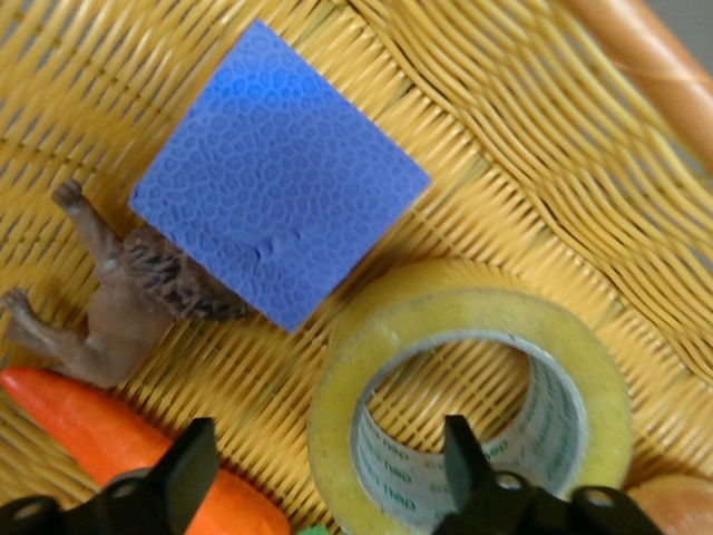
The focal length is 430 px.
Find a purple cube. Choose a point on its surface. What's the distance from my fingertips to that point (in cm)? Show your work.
Where the fingertips would meet: pixel (330, 426), depth ≈ 16.4 cm
Purple cube: pixel (280, 190), depth ≈ 11.2 cm
Forward = object depth − fingertip depth = 11.2 − 16.4 = -5.2 cm
Right of the fingertips ≈ -1.0 cm
Down from the fingertips ≈ -8.0 cm
Total distance = √(forward² + right² + down²) = √((-5.2)² + (-1.0)² + (-8.0)²) = 9.6 cm
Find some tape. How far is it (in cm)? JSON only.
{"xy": [468, 389], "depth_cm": 19.3}
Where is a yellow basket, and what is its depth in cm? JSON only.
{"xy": [558, 113], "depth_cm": 13.3}
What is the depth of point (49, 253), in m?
0.171
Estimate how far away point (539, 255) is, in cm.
17.8
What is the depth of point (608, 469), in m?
0.149
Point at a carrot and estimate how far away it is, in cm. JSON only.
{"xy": [113, 445], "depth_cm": 17.5}
